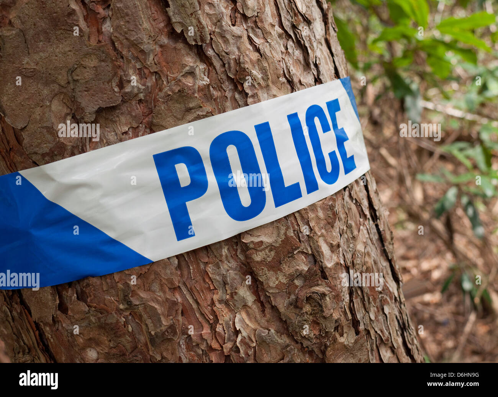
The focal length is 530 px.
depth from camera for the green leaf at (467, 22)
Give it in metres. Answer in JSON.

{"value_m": 0.717}

